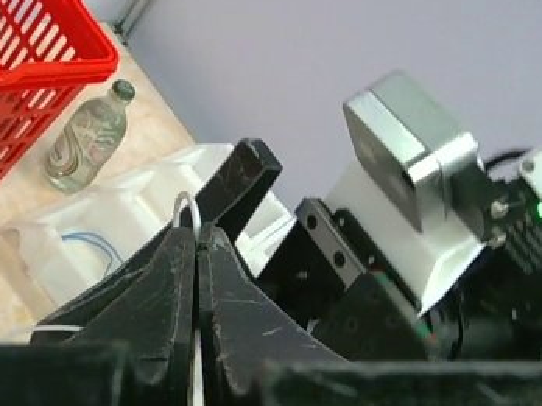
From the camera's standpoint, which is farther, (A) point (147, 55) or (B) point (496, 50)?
(A) point (147, 55)

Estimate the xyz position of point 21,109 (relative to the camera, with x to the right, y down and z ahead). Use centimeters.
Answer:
(-22.8, -8.5, 53.0)

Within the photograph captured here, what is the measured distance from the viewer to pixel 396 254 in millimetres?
225

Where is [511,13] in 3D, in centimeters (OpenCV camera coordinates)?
(29.5, -23.5, 77.5)

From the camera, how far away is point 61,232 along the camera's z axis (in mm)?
695

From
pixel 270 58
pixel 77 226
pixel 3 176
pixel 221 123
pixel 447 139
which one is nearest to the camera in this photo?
pixel 447 139

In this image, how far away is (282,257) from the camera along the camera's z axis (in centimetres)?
26.6

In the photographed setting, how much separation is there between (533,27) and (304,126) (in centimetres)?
34.2

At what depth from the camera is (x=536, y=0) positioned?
75.9cm

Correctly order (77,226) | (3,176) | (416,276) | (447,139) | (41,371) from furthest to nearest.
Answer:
1. (77,226)
2. (3,176)
3. (416,276)
4. (447,139)
5. (41,371)

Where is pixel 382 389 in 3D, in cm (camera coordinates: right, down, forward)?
(0.6, 1.0, 3.4)

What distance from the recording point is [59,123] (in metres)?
0.804

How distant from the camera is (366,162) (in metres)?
0.226

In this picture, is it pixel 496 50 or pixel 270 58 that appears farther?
pixel 270 58

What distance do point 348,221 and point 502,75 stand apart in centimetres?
64.0

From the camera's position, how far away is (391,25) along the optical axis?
33.59 inches

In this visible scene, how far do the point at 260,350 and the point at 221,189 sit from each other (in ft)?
0.574

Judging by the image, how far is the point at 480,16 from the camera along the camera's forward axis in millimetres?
793

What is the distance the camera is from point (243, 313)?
0.304 feet

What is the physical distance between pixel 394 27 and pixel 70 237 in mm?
518

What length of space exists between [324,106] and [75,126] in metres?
0.403

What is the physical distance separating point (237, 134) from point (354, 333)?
82.7cm

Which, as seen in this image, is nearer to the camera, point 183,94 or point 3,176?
point 3,176
